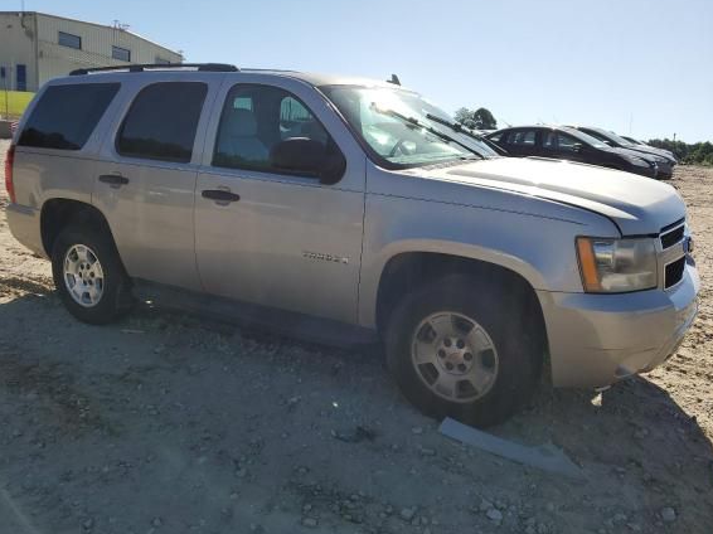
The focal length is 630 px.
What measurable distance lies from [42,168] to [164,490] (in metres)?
3.21

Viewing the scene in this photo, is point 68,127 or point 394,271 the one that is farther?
point 68,127

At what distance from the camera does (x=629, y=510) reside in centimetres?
299

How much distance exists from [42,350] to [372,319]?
2472 millimetres

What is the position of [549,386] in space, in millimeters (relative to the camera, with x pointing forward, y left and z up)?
(4155, -1268, -780)

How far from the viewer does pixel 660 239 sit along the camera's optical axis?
10.7 ft

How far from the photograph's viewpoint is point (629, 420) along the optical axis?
3793 millimetres

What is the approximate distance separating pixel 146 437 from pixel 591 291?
2466mm

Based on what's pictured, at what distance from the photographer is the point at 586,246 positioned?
3.07 metres

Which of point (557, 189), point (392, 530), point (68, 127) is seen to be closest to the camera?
point (392, 530)

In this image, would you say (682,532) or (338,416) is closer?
(682,532)

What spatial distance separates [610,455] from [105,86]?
173 inches

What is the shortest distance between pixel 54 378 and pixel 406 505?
250cm

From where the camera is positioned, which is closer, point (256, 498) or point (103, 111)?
point (256, 498)

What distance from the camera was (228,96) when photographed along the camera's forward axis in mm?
4270

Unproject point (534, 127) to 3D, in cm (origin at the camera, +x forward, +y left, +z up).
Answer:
(1546, -436, 340)

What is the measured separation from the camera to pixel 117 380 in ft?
13.6

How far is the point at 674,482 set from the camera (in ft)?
10.6

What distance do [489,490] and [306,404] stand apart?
1.25 m

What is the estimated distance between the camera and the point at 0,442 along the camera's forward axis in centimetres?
338

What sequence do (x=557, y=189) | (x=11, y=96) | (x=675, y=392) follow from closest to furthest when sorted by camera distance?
(x=557, y=189), (x=675, y=392), (x=11, y=96)

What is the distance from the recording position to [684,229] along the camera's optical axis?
381 centimetres

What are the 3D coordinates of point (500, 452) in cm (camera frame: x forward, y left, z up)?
(339, -77, -99)
